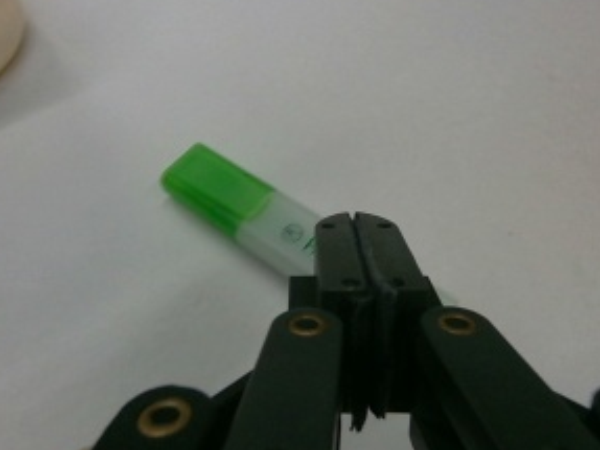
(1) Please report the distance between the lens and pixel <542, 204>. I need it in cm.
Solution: 18.0 centimetres
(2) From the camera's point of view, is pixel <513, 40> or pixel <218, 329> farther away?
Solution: Pixel <513, 40>
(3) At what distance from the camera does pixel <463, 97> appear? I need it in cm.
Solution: 21.1 centimetres
